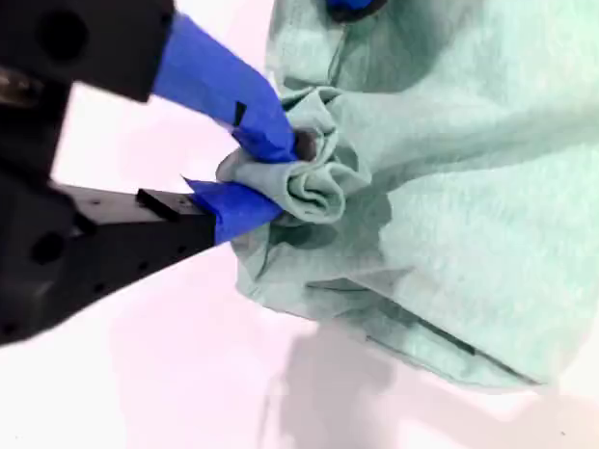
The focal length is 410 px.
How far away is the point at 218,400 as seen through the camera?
0.666 feet

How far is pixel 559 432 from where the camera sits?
12.1 centimetres

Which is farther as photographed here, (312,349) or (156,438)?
(156,438)

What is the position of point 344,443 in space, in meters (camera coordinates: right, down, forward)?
(0.018, 0.092, 0.162)

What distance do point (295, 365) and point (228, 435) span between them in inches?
2.26

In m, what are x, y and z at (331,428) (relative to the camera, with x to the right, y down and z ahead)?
(0.013, 0.087, 0.165)

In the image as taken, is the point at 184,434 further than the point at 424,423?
Yes

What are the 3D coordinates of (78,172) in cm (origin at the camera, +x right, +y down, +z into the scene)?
(-14.0, -3.6, 27.6)

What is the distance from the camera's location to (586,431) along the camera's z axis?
0.116 m

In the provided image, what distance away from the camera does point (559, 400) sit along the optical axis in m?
0.120

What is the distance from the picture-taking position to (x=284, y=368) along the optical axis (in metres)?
0.178

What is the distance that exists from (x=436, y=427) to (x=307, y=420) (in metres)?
0.053

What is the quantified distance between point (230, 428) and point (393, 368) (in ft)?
0.307

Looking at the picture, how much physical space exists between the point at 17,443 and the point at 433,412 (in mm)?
359

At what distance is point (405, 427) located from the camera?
0.487ft

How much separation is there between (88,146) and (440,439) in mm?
254

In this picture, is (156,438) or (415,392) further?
(156,438)

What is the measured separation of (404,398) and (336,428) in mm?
34

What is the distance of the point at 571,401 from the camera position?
11.8 centimetres

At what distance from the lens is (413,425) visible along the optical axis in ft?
0.482

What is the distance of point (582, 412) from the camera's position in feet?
0.384
